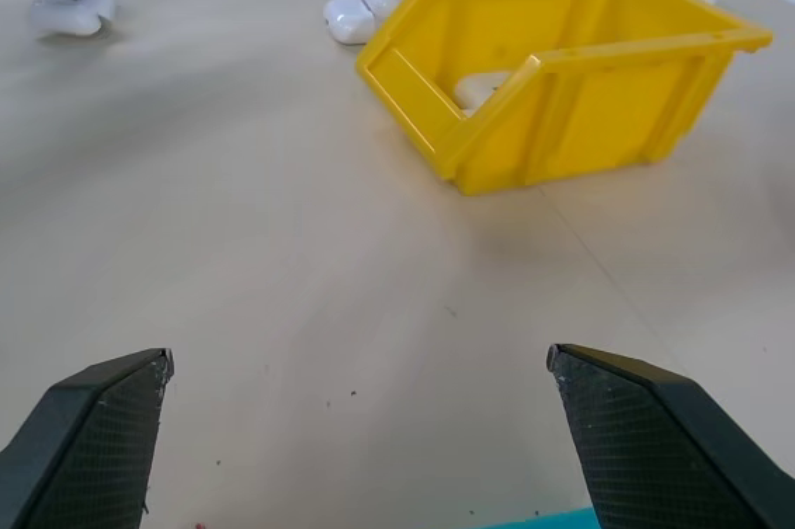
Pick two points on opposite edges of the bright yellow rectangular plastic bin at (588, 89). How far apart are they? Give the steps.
Real size: about 18.2 cm
Endpoints: (371, 89), (715, 89)
Size in pixels = 715 - 371 = 344 px
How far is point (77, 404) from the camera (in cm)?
7.1
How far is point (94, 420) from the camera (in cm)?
7.0
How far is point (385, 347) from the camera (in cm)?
22.7
